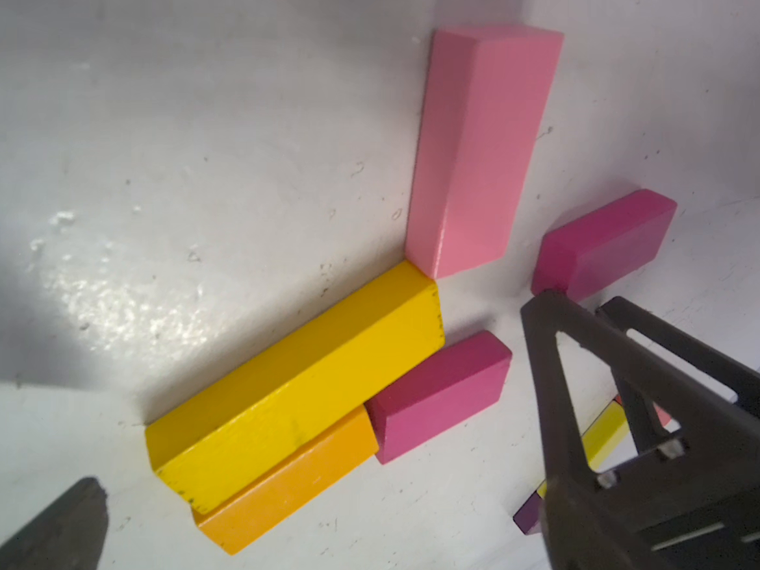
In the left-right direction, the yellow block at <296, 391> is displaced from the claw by 0.4 inches left.
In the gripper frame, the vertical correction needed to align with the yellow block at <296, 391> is 0.1 inches up.
